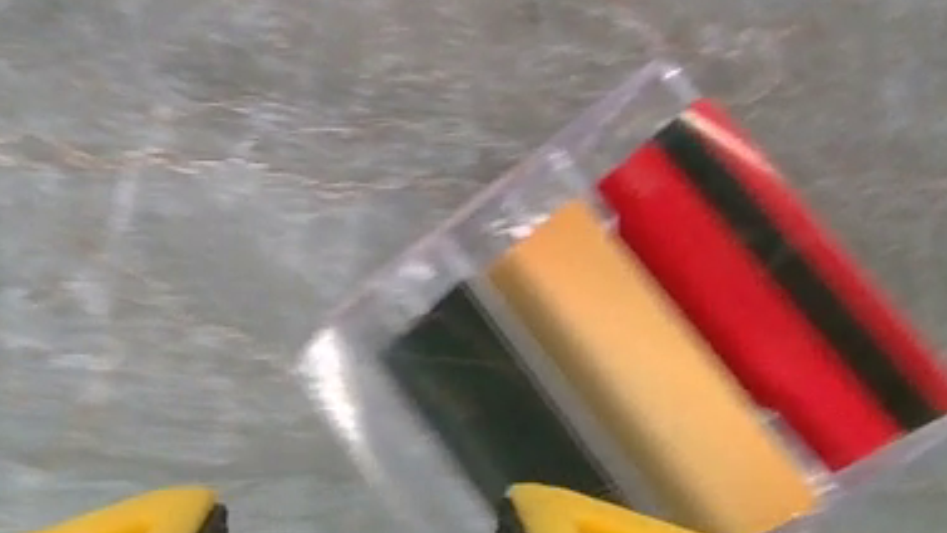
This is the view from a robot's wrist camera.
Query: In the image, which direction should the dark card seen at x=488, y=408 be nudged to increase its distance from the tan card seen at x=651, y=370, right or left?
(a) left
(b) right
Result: a
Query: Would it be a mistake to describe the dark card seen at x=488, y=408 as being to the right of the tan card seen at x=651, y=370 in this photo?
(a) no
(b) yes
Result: b
